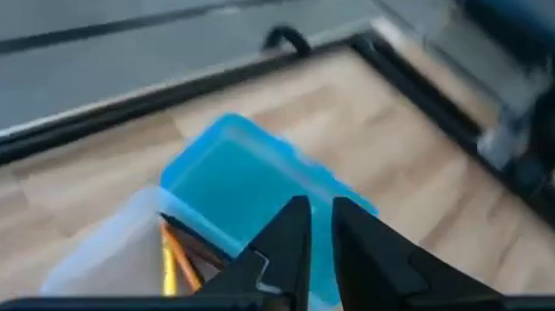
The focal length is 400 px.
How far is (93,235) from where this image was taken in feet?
1.243

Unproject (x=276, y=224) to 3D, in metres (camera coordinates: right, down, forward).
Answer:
(0.000, 0.015, 0.086)

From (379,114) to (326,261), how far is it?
30.3cm

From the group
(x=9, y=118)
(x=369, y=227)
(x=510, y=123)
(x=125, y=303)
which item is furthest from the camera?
(x=9, y=118)

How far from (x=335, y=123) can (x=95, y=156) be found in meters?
0.335

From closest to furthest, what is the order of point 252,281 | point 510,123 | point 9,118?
point 252,281
point 510,123
point 9,118

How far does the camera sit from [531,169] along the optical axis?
22.84 inches

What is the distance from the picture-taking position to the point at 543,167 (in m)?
0.572

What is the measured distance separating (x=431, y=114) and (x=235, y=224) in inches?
16.16

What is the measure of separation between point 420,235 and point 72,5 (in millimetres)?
1915

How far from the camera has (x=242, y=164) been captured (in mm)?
489

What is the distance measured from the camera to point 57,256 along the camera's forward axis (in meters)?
0.355

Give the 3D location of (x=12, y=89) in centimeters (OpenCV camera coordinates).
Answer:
(-96.4, -24.2, 143.9)

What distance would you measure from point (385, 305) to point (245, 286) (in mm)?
23

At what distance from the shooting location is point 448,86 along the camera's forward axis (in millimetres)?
715

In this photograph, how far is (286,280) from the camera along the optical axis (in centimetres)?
6.3

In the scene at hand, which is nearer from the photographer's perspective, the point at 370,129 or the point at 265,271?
the point at 265,271

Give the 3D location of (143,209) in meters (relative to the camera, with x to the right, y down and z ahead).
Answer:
(-0.139, 0.056, 0.413)

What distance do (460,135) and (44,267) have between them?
594 mm

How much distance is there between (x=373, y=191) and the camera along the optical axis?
52.8cm

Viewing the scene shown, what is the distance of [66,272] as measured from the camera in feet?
1.147

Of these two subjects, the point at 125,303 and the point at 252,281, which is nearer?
the point at 125,303

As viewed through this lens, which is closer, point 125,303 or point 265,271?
point 125,303
